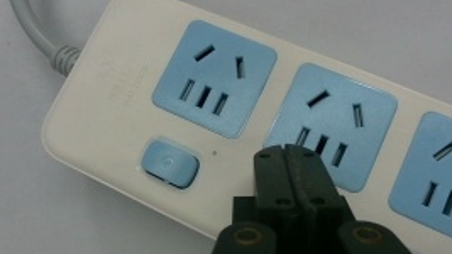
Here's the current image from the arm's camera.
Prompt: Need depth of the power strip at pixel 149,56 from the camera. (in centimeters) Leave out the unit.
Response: 12.8

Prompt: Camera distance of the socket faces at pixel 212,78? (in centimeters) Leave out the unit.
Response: 12.4

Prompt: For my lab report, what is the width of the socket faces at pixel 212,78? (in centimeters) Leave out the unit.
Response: 3.3

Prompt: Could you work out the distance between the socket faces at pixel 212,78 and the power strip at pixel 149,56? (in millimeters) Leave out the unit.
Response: 24

